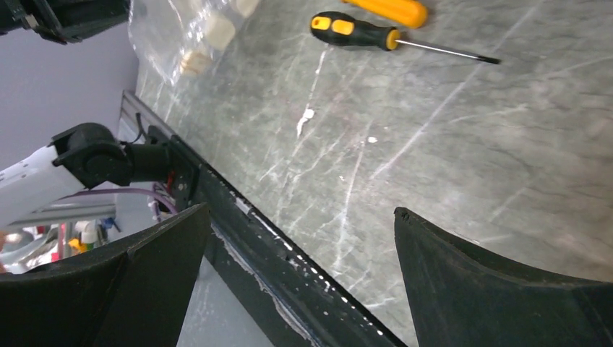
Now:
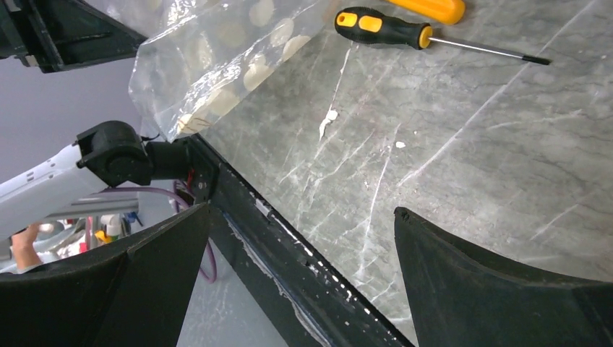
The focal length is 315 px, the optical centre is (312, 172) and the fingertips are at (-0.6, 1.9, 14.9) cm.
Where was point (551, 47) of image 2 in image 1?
[500, 48]
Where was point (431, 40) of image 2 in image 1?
[398, 43]
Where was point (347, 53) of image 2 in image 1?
[322, 54]
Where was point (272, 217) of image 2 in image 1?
[252, 215]
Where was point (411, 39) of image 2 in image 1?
[380, 41]
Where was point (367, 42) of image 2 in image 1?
[340, 44]
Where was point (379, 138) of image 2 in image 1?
[353, 134]
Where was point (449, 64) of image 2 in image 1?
[414, 64]
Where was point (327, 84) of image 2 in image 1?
[303, 85]
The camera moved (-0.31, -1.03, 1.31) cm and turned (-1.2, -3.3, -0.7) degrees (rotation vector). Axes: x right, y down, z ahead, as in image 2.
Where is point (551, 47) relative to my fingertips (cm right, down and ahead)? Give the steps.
In image 1: (500, 48)
Lens distortion: small
With the camera's turn undone = (500, 48) rotated by (1.2, 3.3, 0.7) degrees = (529, 38)
Parallax in x = 529 - 551 = -22 px
Pixels from centre = 529 - 312 = 217 px
Depth = (focal length · move right - pixels from centre · move ahead) / parallax = (315 · (-0.31) - 217 · 1.31) / (-22) = (-97.65 - 284.27) / (-22) = -381.92 / (-22) = 17.4 cm
Right of the camera ≈ 13.4 cm
Down from the camera ≈ -7.0 cm
From the fingertips = (right, down, depth) - fingertips = (13.4, -7.0, 17.4) - (-0.6, 1.9, 14.9) = (14.0, -8.9, 2.5) cm
Between the fingers? no
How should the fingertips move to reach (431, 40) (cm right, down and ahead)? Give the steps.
In image 1: (398, 43)
Lens distortion: small, but the point shifts too little to triangulate reliably
Depth ≈ 21.8 cm
Right of the camera = (x - centre x) · depth / focal length = (431 - 312) · 21.8 / 315 = 8.2 cm
Down from the camera = (y - centre y) · depth / focal length = (40 - 172) · 21.8 / 315 = -9.1 cm
From the fingertips = (right, down, depth) - fingertips = (8.2, -9.1, 21.8) - (-0.6, 1.9, 14.9) = (8.8, -11.0, 6.9) cm
Between the fingers? no
